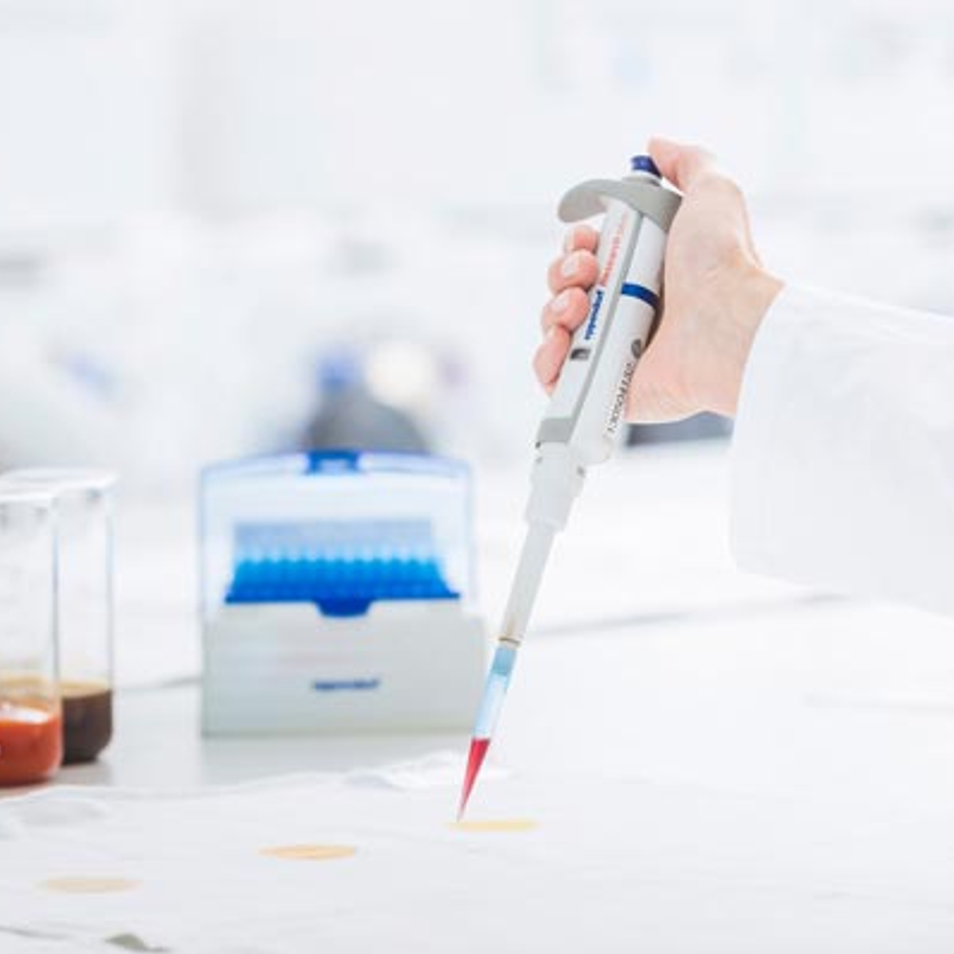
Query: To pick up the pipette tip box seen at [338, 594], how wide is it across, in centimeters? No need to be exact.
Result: approximately 15 centimeters
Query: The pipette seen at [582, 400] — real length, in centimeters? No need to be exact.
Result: approximately 29 centimeters
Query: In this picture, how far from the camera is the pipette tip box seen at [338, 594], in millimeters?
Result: approximately 1628 millimeters
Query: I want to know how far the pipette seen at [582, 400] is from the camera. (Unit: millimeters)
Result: approximately 1440 millimeters
